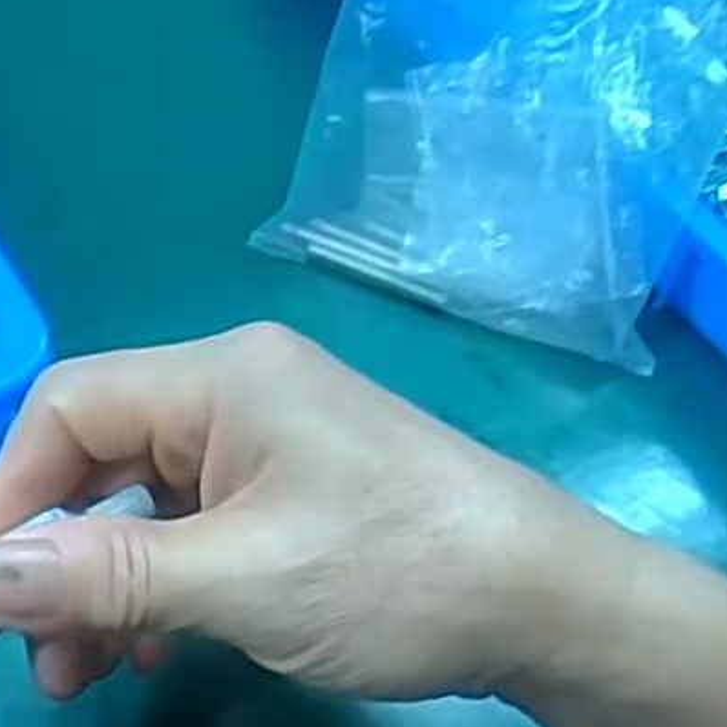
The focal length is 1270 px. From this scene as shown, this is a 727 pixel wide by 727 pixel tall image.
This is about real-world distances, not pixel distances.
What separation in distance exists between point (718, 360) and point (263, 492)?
0.23 metres

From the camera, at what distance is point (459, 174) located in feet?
1.37

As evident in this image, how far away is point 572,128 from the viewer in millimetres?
410

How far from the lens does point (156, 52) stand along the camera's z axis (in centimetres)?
56.3

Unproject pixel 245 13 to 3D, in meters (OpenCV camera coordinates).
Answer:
(-0.051, -0.152, 0.548)

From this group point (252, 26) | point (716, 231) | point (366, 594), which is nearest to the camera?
point (366, 594)

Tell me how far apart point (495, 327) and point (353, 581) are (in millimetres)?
189

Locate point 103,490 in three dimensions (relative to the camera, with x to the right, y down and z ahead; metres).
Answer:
(-0.059, 0.029, 0.284)

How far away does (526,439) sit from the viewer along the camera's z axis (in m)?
0.41

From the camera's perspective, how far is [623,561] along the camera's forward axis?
26.3 cm

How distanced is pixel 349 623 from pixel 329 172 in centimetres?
22.5

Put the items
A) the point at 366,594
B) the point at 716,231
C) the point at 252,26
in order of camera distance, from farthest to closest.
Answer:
the point at 252,26
the point at 716,231
the point at 366,594

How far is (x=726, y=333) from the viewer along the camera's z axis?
0.42 m

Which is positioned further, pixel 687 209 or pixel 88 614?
pixel 687 209

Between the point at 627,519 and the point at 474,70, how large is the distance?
150 mm

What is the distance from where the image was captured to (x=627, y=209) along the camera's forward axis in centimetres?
41.2

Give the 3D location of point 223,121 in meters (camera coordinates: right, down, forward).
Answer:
(-0.061, -0.105, 0.550)

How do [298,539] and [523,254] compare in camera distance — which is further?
[523,254]

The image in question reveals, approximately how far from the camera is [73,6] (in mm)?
573

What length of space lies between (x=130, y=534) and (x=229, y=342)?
46 mm

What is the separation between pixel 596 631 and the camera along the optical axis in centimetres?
25.7

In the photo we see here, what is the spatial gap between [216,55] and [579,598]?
36.7 centimetres
